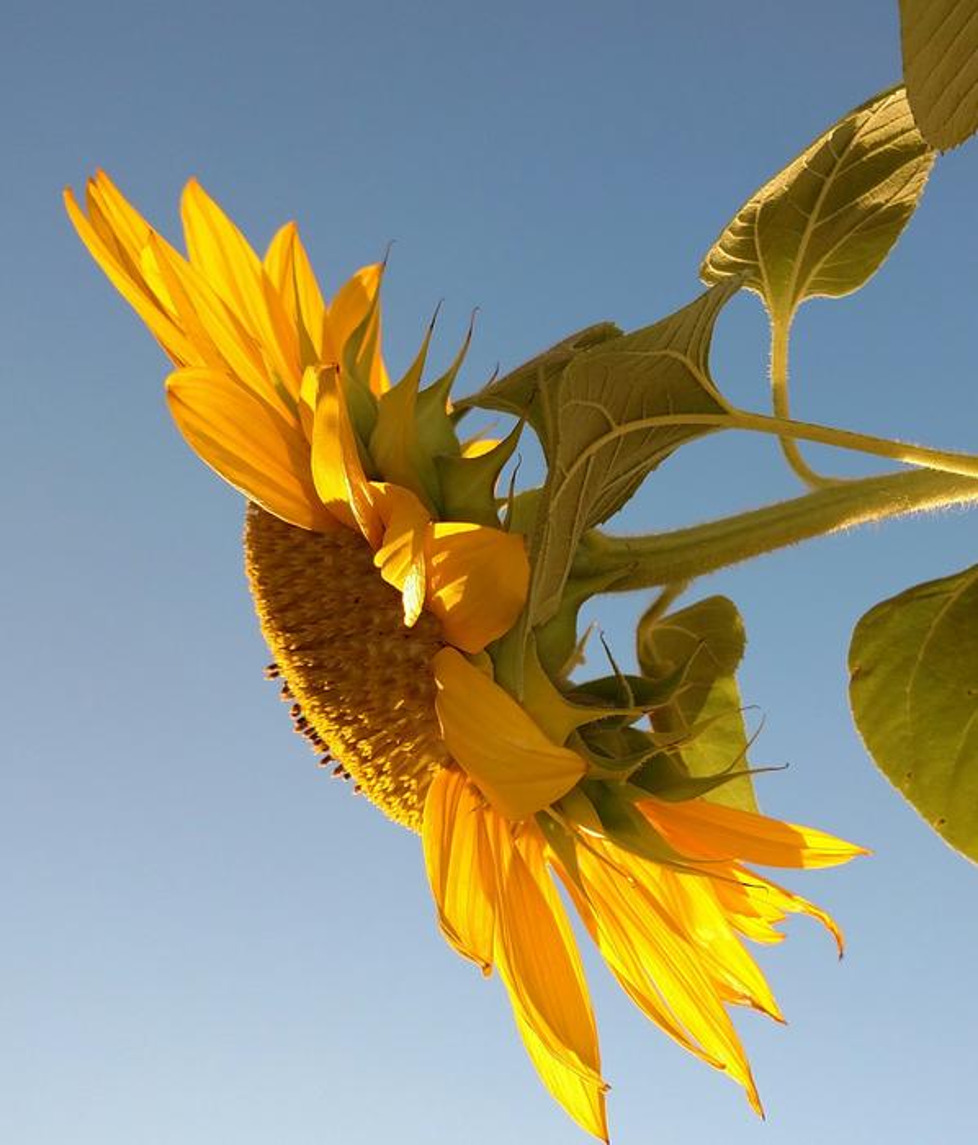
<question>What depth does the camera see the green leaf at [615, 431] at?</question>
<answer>approx. 21.4 in</answer>
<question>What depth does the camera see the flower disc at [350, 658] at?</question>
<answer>approx. 25.1 in</answer>
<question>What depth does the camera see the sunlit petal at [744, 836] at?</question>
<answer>approx. 24.9 in</answer>
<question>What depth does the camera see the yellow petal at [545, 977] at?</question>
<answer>approx. 25.3 in</answer>
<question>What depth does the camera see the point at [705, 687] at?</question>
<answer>approx. 26.4 in</answer>
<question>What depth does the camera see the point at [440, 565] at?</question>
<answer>approx. 22.9 in</answer>
